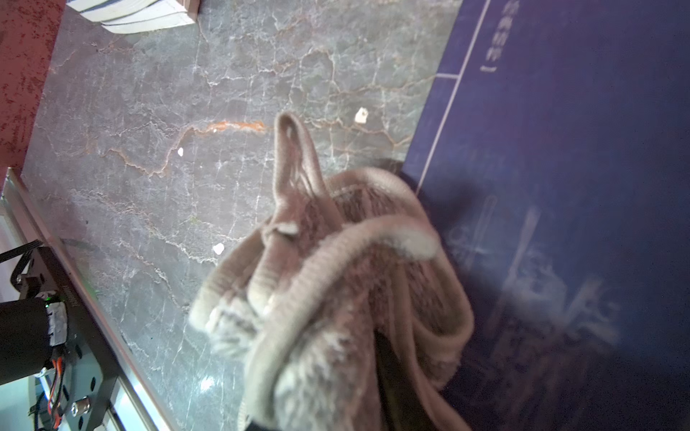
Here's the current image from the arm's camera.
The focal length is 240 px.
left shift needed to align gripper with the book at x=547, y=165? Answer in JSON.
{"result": false}
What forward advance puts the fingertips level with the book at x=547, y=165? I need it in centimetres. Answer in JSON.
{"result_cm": 1.3}
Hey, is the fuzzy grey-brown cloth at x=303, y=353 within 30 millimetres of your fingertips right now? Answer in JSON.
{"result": false}
